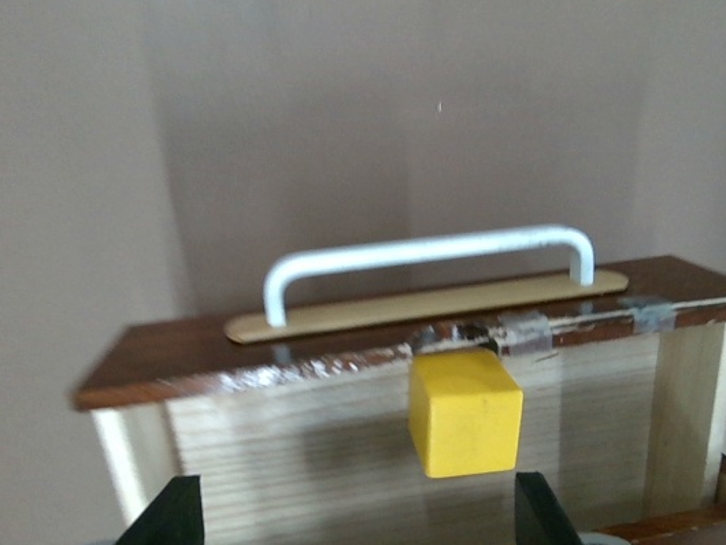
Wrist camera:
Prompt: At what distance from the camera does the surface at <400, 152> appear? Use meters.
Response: 0.386 meters from the camera.

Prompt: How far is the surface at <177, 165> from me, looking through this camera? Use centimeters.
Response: About 36.9 centimeters.

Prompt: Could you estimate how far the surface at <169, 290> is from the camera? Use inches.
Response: I'd say 15.6 inches.

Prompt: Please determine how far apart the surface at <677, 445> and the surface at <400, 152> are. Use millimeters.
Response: My estimate is 268 millimeters.

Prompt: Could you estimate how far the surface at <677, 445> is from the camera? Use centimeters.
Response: Roughly 31.7 centimeters from the viewpoint.

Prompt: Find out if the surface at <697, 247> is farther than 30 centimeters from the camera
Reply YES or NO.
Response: YES.

